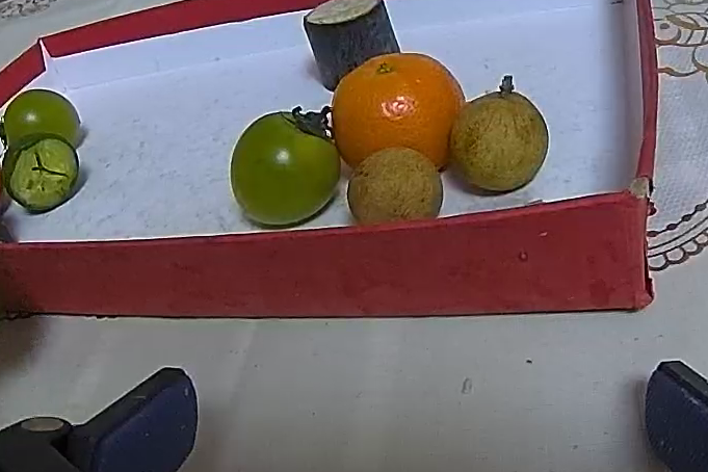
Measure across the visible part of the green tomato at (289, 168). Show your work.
Real size ≈ 3.4 cm
Edge pixels: (230, 180), (341, 158)
Size in the image = √((341 - 230)² + (180 - 158)²) = 113 px
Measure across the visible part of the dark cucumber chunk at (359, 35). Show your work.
Real size ≈ 3.2 cm
Edge pixels: (312, 52), (391, 24)
Size in the image = √((391 - 312)² + (52 - 24)²) = 84 px
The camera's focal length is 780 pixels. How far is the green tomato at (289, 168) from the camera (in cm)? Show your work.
Depth = focal length × real size / size in the image = 780 × 3.4 / 113 = 23.5 cm
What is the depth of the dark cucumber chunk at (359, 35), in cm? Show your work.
Depth = focal length × real size / size in the image = 780 × 3.2 / 84 = 29.7 cm
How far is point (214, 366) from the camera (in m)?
0.193
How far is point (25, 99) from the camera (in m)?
0.305
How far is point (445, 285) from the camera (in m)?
0.181
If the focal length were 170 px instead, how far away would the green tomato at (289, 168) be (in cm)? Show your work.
Depth = focal length × real size / size in the image = 170 × 3.4 / 113 = 5.1 cm
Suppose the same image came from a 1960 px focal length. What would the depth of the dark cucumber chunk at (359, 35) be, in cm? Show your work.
Depth = focal length × real size / size in the image = 1960 × 3.2 / 84 = 74.7 cm
